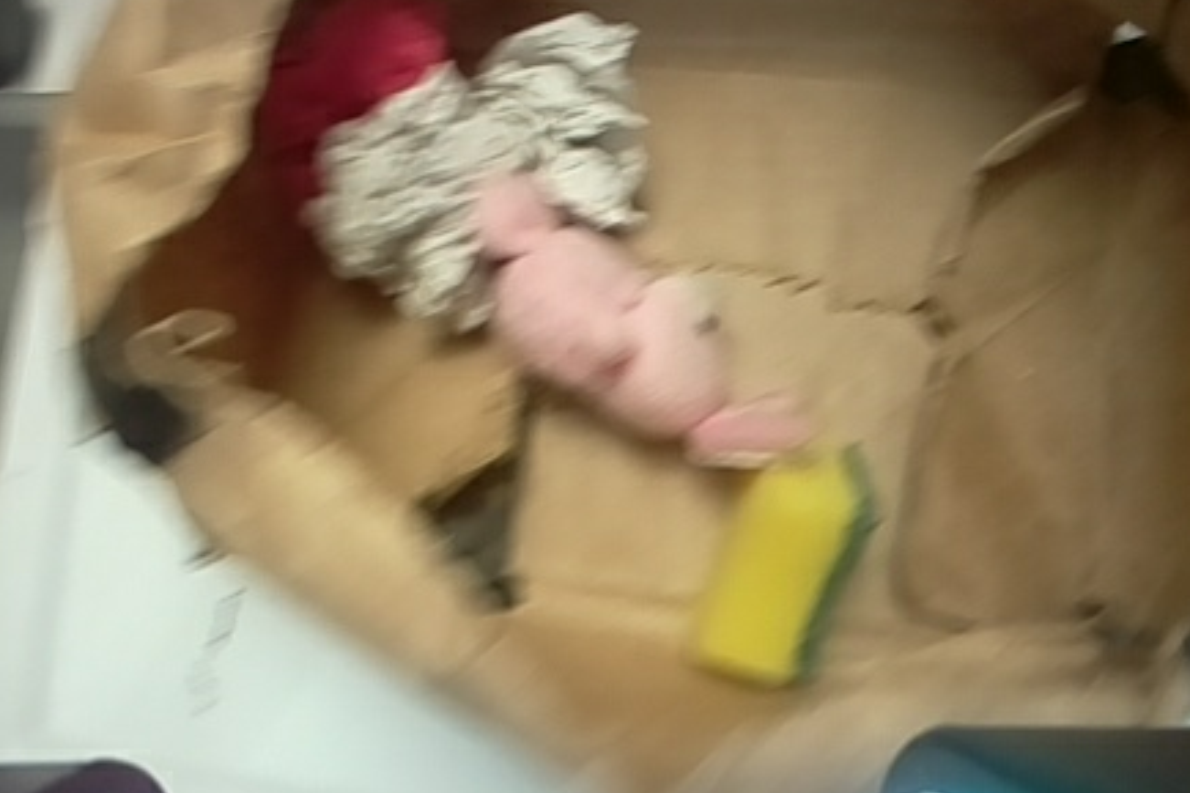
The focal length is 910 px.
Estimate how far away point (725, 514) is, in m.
0.24
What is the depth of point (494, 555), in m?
0.26
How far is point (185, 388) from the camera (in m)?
0.14
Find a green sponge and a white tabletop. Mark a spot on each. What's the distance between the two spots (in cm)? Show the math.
Green sponge: at (785, 572), depth: about 20.9 cm
White tabletop: at (138, 651), depth: about 27.4 cm
Gap in the image plane: about 18.0 cm
Depth gap = 27.4 - 20.9 = 6.5 cm
Total distance = sqrt(gap in the image plane^2 + depth gap^2) = sqrt(18.0^2 + 6.5^2) = 19.1 cm
